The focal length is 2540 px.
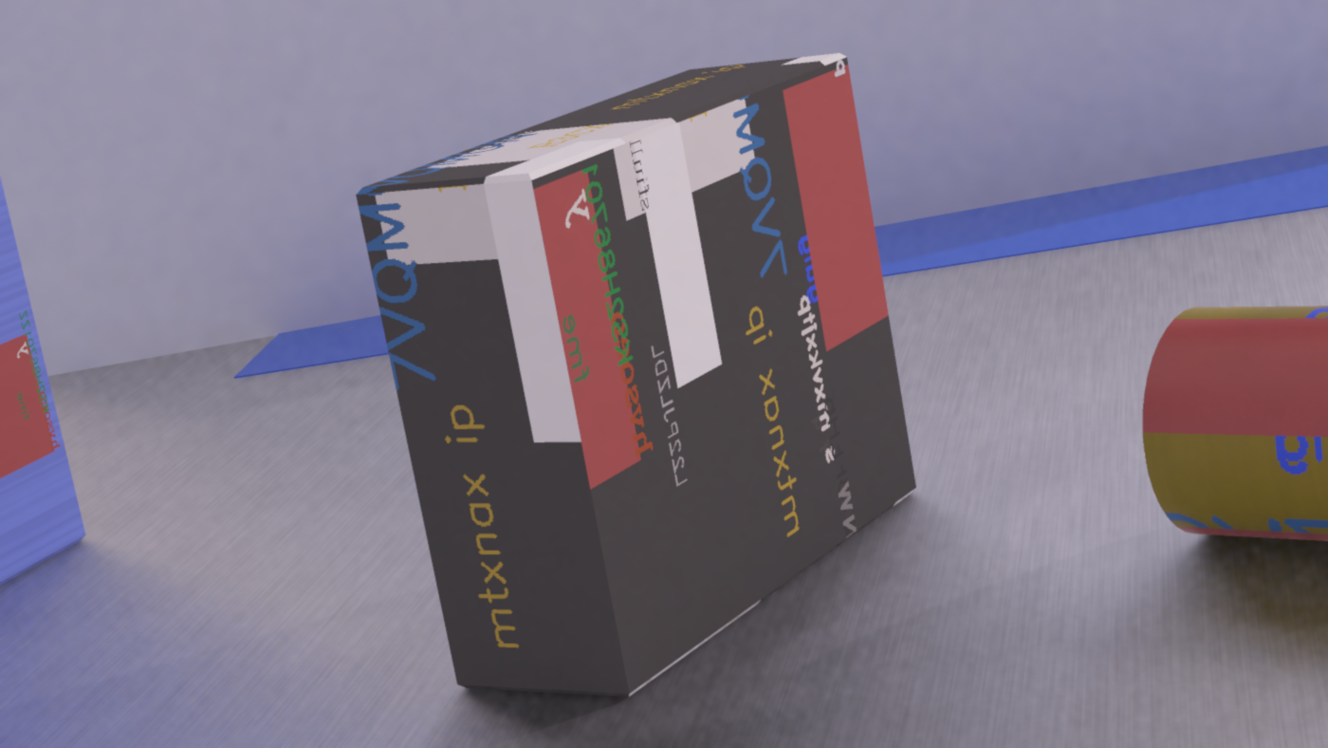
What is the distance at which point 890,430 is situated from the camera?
410mm

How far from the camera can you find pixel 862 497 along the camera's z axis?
40.2 centimetres

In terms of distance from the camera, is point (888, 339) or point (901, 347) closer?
point (888, 339)

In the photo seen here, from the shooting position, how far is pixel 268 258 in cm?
65.2

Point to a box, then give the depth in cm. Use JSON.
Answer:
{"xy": [639, 368], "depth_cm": 35.0}

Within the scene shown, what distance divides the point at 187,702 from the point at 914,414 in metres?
0.152

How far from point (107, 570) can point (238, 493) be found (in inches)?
1.74

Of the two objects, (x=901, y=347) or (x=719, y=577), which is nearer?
(x=719, y=577)

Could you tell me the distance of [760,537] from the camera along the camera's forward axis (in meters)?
0.376

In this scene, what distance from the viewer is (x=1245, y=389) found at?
0.348m

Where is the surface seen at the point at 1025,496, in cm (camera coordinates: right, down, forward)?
(5.8, 2.0, 40.5)

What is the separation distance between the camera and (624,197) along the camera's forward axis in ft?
1.143

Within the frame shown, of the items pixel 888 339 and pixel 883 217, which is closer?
pixel 888 339

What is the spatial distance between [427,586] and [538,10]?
10.14 inches

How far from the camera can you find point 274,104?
0.644 metres

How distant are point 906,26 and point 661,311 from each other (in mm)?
304

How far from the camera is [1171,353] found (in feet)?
1.173

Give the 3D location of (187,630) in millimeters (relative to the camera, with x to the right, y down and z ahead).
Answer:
(-78, 42, 415)
